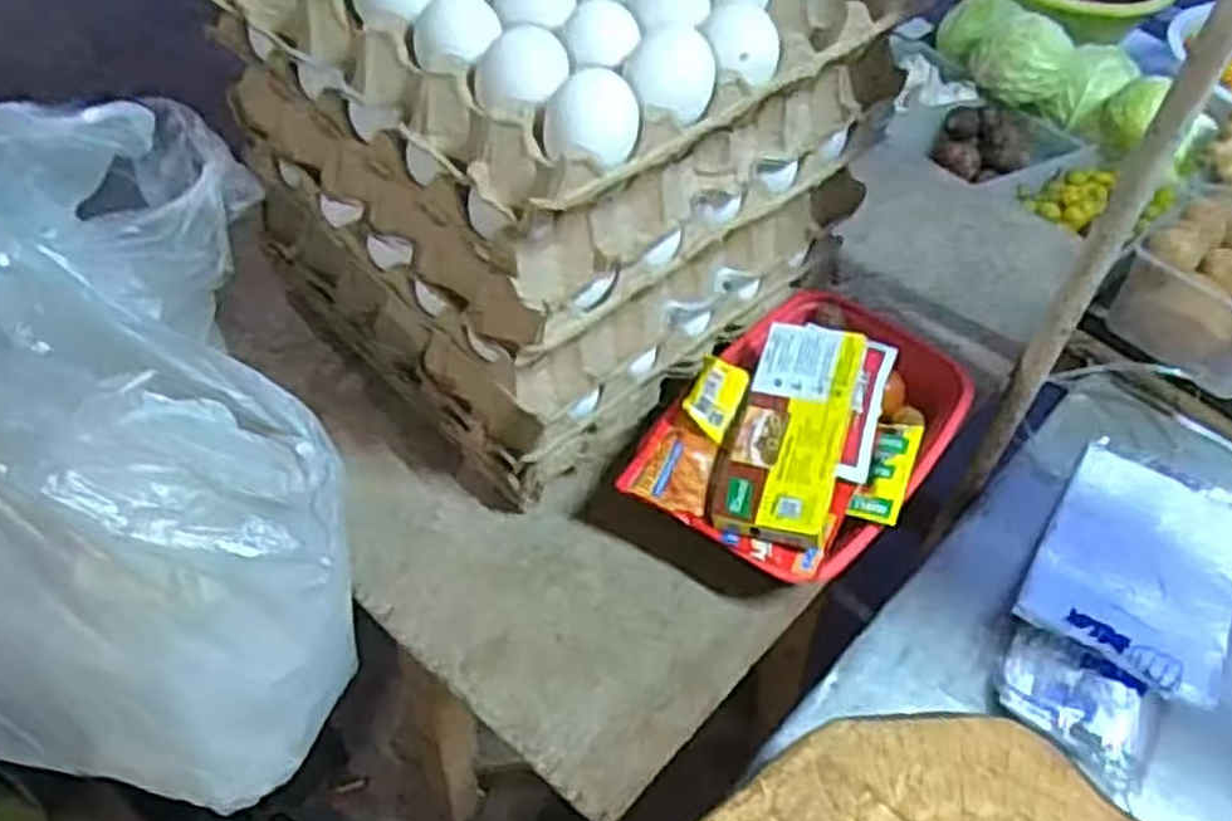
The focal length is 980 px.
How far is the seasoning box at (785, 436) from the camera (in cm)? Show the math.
Endpoints: (808, 323), (763, 541)
Actual size: about 13.2 cm
Apparent size = sqrt((808 - 763)^2 + (541 - 323)^2) = 223 px
Depth = focal length * actual size / apparent size = 980 * 13.2 / 223 = 58.0 cm
